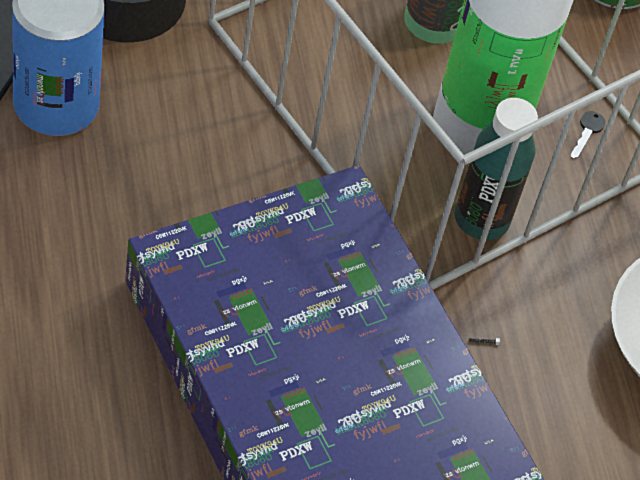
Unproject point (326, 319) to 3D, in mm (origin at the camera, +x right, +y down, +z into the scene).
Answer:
(5, 56, 1371)

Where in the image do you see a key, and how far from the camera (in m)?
(589, 128), 1.567 m

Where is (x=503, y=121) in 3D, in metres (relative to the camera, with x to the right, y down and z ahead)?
(0.131, -0.085, 1.399)

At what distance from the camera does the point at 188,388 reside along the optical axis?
136.4 cm

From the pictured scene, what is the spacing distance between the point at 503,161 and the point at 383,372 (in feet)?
0.608

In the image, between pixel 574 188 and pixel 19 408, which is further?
pixel 574 188

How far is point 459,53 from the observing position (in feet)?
4.816

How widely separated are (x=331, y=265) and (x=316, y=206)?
0.052m

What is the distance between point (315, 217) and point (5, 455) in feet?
0.914

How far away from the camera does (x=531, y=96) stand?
148.5 centimetres

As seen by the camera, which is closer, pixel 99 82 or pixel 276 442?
pixel 276 442

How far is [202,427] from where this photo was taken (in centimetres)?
136.2

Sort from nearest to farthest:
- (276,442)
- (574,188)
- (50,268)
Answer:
(276,442), (50,268), (574,188)

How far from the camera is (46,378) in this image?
54.40 inches

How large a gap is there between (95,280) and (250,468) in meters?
0.217

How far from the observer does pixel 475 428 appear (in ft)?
4.383

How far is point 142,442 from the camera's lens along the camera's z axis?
53.65 inches

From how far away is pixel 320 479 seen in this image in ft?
4.263
